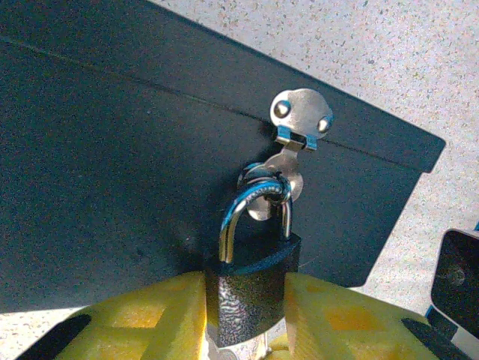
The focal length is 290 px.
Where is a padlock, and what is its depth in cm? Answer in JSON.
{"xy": [245, 286], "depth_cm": 7.7}
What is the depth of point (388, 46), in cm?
25.8
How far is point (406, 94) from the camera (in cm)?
29.2
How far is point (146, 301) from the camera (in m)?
0.071
